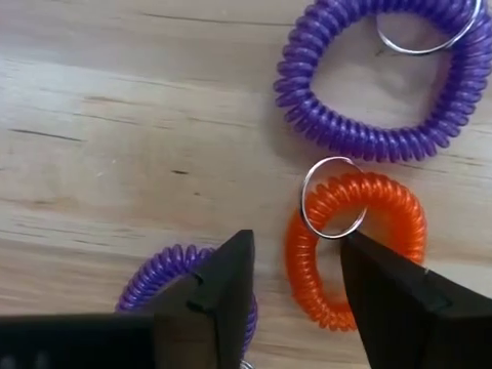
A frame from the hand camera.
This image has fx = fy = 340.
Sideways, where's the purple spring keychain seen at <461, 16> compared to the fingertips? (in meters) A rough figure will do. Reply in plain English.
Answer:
The side-to-side move that centers the gripper on the purple spring keychain seen at <461, 16> is 0.04 meters right.
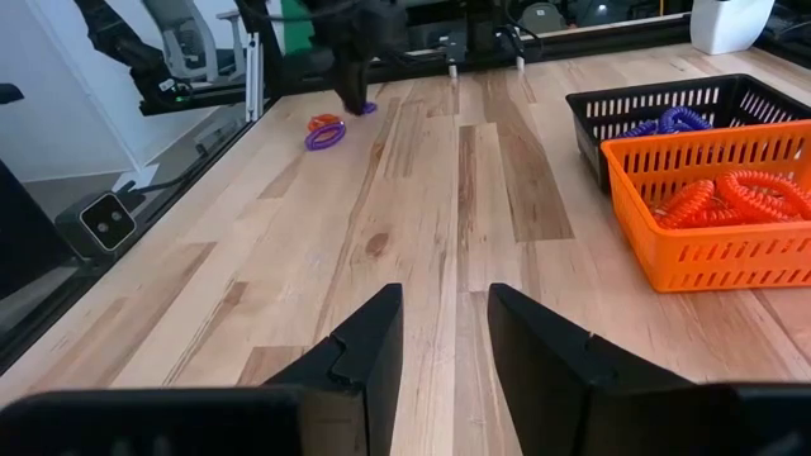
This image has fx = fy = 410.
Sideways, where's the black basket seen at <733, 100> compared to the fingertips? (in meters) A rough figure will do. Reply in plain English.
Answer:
The side-to-side move that centers the gripper on the black basket seen at <733, 100> is 0.27 meters right.
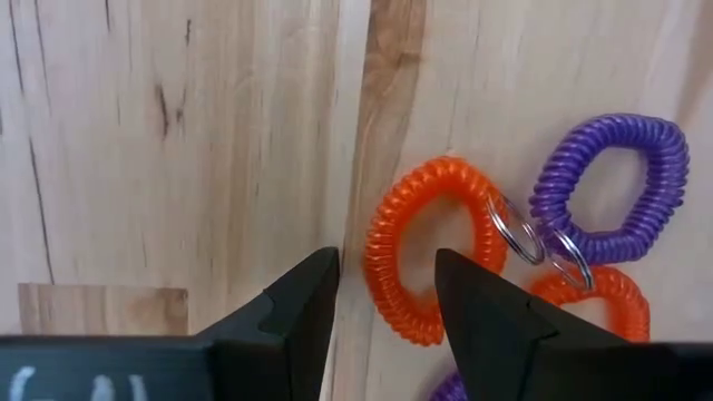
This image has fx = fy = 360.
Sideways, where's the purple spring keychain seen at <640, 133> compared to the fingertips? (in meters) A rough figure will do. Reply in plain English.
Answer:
The side-to-side move that centers the gripper on the purple spring keychain seen at <640, 133> is 0.07 meters right.
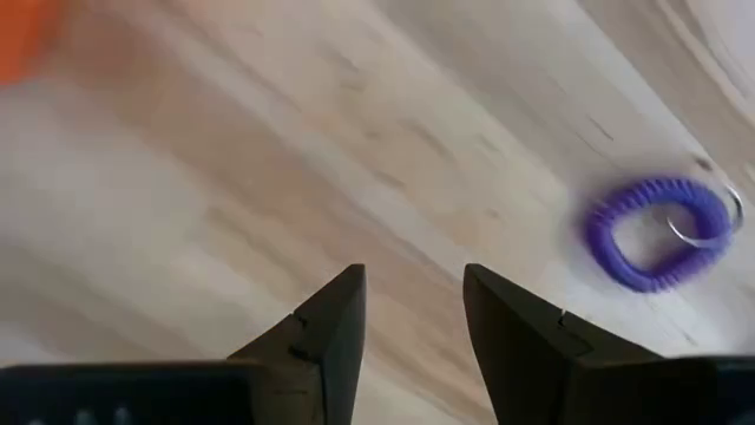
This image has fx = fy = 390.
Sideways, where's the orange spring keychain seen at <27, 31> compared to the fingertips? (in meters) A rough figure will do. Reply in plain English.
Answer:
The side-to-side move that centers the gripper on the orange spring keychain seen at <27, 31> is 0.13 meters left.
